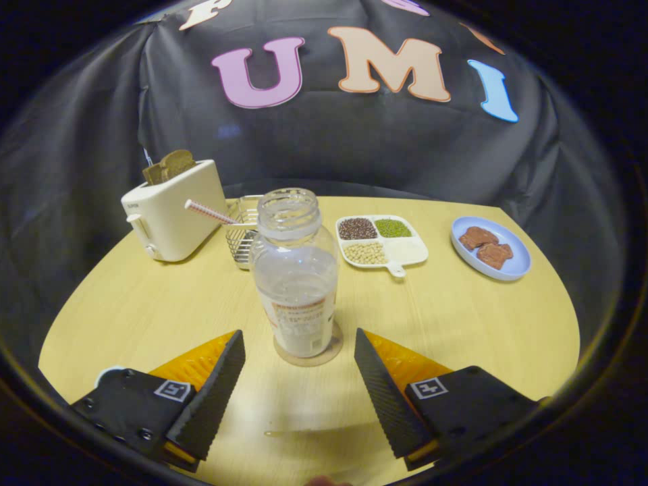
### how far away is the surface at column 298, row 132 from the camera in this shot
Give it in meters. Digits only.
0.613

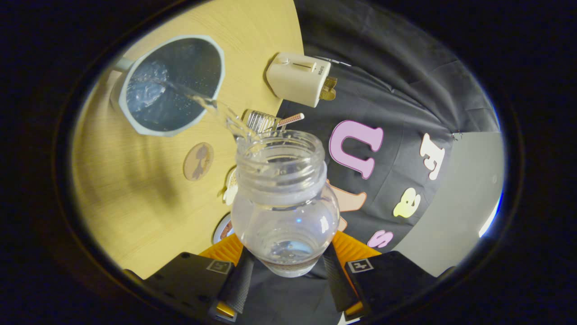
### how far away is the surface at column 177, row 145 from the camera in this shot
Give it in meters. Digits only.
0.189

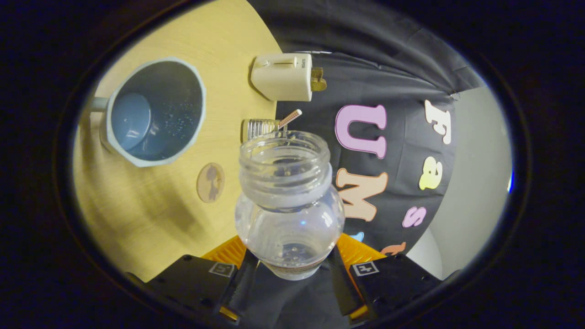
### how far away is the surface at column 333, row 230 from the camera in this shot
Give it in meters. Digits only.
0.082

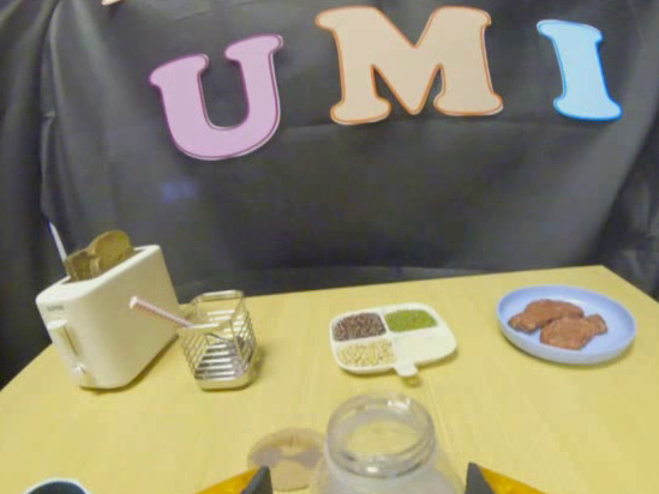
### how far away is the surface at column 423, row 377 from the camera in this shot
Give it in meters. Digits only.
0.401

